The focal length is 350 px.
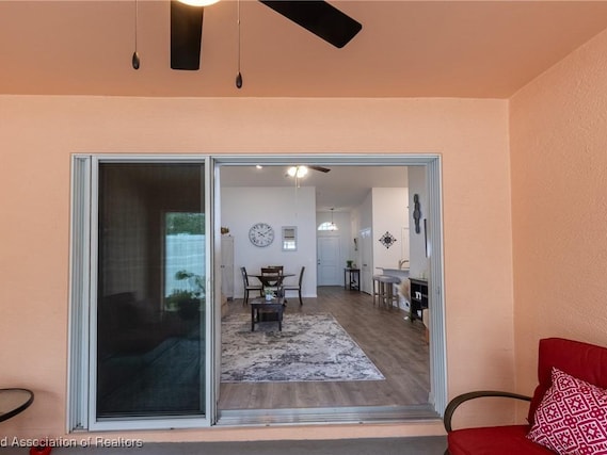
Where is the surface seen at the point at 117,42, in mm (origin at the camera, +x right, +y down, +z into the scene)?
(-1020, -1019, 1889)

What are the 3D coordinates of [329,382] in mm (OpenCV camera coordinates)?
(239, 1464, 3332)

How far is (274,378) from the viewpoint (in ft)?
11.2

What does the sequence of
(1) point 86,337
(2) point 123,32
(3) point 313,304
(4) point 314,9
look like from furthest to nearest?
(3) point 313,304, (1) point 86,337, (2) point 123,32, (4) point 314,9

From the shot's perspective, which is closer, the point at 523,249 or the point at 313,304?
the point at 523,249

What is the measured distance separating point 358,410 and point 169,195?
2177 mm

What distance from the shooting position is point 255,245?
8.66m

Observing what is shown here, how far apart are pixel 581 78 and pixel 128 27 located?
2.52 m

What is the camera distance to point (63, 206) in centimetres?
244

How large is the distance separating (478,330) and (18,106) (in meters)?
3.72

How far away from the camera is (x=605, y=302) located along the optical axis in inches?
76.4

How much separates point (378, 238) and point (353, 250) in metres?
2.97

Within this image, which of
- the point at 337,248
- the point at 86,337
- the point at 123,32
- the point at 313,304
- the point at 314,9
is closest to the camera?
the point at 314,9

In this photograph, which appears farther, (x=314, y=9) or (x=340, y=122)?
(x=340, y=122)

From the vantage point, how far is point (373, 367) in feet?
12.3

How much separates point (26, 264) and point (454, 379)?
10.5 feet

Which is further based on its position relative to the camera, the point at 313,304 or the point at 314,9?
the point at 313,304

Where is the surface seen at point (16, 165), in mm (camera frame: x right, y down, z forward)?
(-2054, -442, 2434)

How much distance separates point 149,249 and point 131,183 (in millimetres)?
511

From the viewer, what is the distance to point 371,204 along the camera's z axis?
8.75 metres

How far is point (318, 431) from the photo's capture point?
8.14ft

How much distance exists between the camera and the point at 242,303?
7754 mm

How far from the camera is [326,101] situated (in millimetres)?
2667
